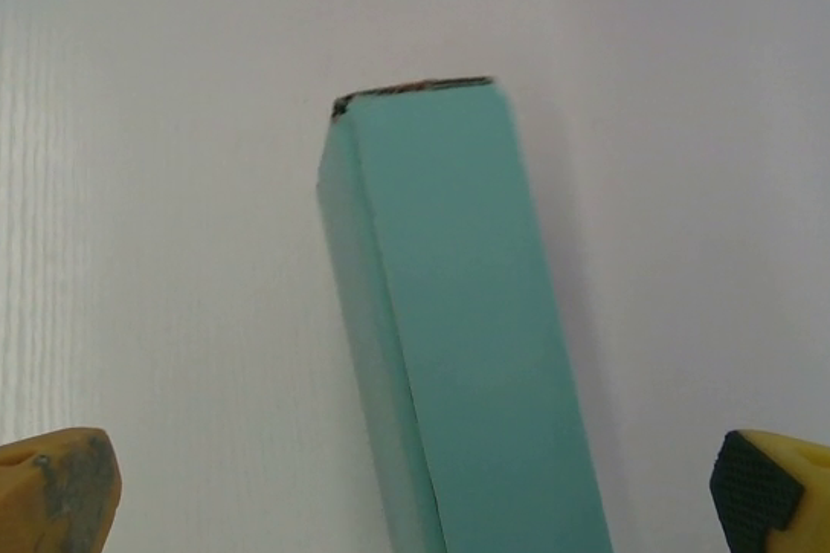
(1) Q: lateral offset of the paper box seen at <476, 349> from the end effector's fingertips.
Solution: Right 0.5 inches.
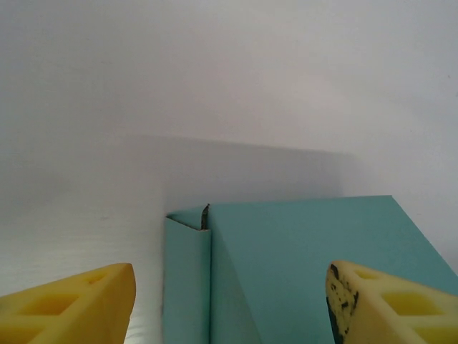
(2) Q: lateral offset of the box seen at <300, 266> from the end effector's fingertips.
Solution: Right 1.2 inches.
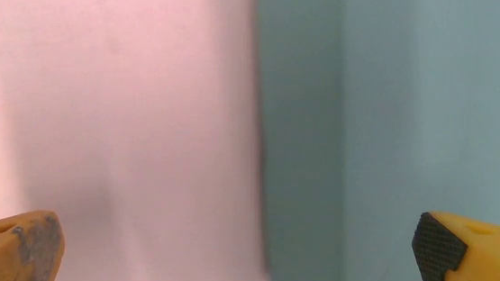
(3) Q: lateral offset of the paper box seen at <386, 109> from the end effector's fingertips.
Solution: Right 1.9 inches.
